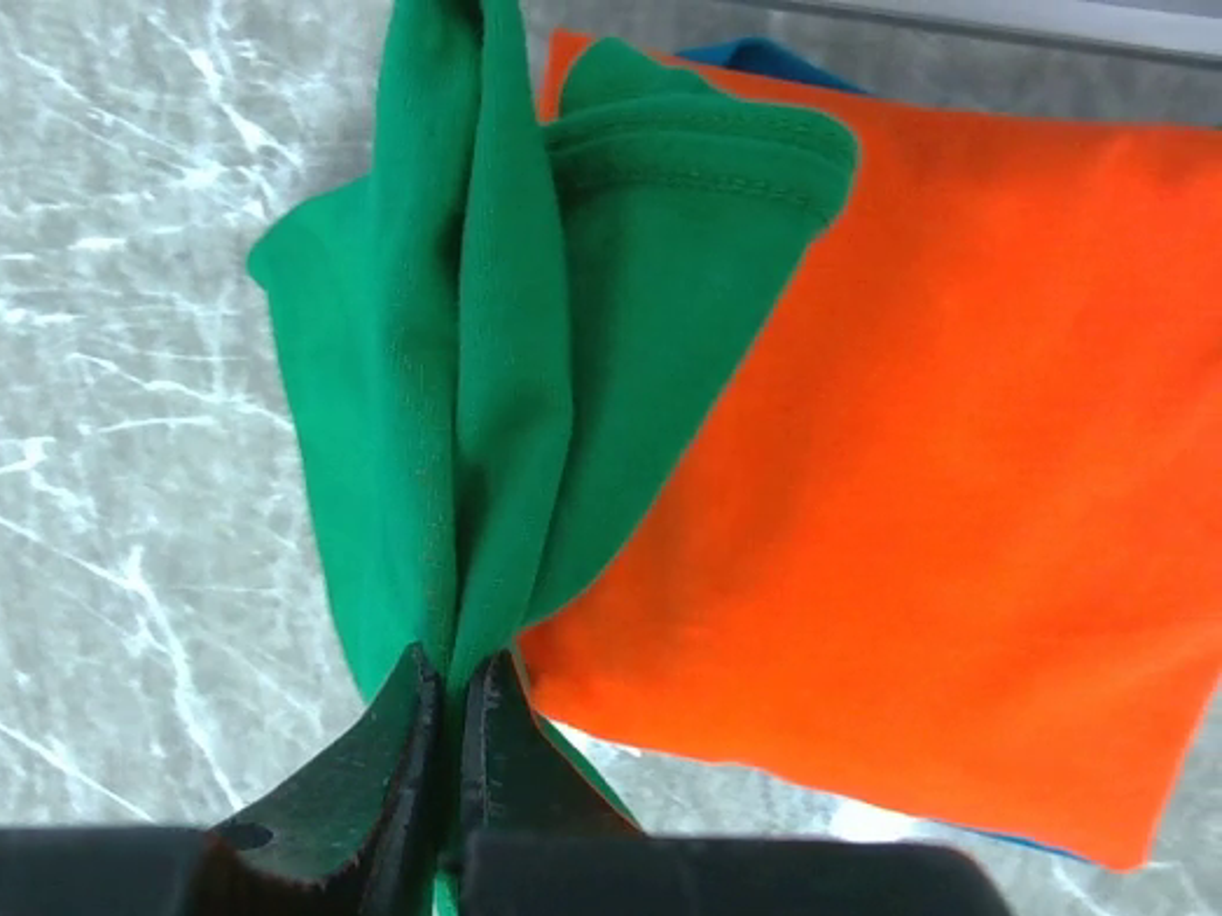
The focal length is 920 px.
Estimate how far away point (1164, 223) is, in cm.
23.1
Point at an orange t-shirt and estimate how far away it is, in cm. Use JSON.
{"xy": [919, 585], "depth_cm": 26.0}
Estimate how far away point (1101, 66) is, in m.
0.259
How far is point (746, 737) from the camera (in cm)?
29.2
